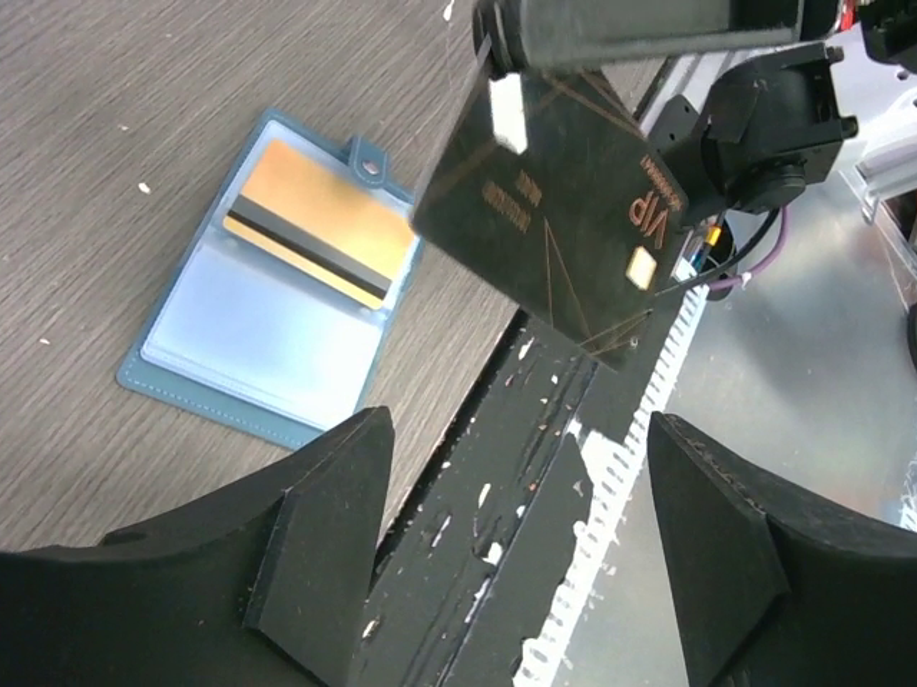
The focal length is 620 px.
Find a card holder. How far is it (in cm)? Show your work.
Location: (229, 337)
Edges: (192, 243), (390, 320)
Size in the image = sqrt((390 - 192)^2 + (320 - 243)^2) = 212 px
Actual size: about 9.9 cm
Depth = focal length * actual size / size in the image = 620 * 9.9 / 212 = 29.0 cm
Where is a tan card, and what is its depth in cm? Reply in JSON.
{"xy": [328, 215], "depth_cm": 31.9}
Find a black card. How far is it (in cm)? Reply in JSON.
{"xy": [553, 215], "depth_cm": 13.0}
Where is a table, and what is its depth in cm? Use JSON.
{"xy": [52, 129], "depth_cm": 26.6}
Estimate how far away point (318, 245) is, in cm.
31.3
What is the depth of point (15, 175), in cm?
25.5
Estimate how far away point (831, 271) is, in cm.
64.0
